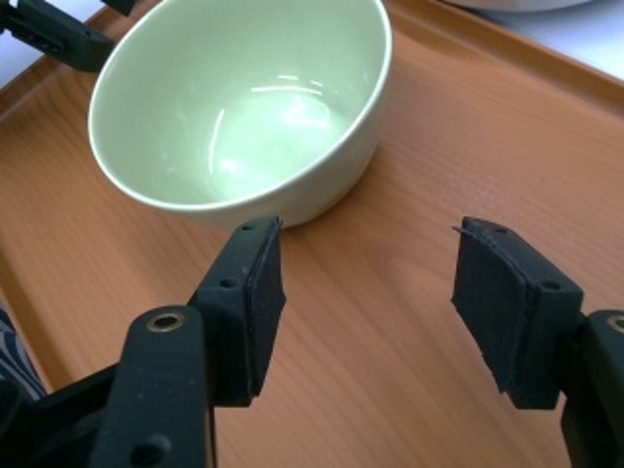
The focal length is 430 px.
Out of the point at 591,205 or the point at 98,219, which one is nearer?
the point at 591,205

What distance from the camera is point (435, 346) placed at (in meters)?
0.16

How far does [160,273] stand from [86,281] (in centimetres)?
4.2

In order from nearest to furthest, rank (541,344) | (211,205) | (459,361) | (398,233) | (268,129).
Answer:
1. (541,344)
2. (211,205)
3. (459,361)
4. (398,233)
5. (268,129)

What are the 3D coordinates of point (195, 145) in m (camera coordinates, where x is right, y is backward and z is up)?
(-0.057, -0.214, 0.044)

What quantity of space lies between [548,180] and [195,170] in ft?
0.53

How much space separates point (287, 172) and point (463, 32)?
11.8 centimetres

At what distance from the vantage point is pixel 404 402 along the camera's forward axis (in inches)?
6.13

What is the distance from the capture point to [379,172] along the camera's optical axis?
7.84 inches

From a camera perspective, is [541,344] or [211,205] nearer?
[541,344]

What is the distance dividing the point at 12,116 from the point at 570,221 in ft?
1.10

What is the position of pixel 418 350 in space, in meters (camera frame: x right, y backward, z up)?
(0.041, -0.162, -0.045)

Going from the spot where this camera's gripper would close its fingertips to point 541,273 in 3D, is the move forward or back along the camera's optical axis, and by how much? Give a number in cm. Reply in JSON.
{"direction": "back", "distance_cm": 3.7}

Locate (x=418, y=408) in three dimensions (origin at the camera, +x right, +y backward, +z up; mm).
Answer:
(39, -154, -64)

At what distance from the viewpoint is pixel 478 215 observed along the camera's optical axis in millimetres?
178

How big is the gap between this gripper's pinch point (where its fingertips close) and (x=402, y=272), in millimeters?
70

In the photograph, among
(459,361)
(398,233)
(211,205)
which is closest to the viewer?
(211,205)

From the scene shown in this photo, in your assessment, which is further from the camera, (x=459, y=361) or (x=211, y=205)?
(x=459, y=361)

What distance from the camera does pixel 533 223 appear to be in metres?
0.17

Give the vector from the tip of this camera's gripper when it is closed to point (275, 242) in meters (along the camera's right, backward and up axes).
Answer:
(-0.023, 0.014, 0.004)

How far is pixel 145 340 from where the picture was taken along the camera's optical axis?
0.218 ft

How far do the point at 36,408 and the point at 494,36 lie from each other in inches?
9.02

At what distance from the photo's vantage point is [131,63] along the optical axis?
0.18m

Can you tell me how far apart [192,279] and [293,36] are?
12.5 cm

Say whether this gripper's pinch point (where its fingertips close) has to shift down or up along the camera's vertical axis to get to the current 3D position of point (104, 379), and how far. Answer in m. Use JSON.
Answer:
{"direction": "down", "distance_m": 0.017}

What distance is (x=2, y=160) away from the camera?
0.27 meters

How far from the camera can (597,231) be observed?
16.2cm
